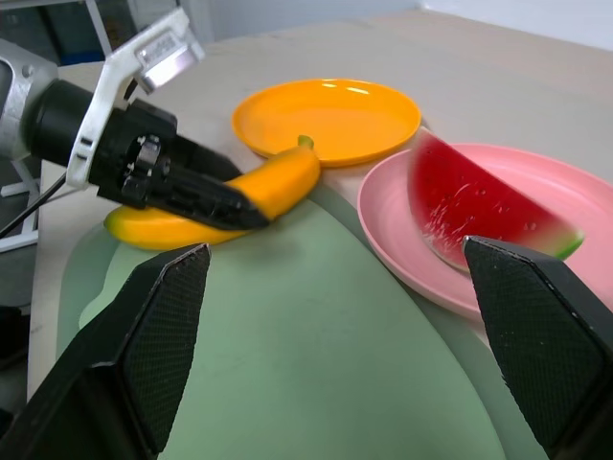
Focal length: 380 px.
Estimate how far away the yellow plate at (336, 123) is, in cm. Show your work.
Real size ~ 19.0 cm
Edge pixels: (233, 123), (419, 123)
Size in the image = 419 - 233 = 186 px
Depth = focal length * real size / size in the image = 380 * 19.0 / 186 = 38.8 cm
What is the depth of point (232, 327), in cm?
21.5
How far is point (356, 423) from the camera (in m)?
0.17
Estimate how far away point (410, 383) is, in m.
0.18
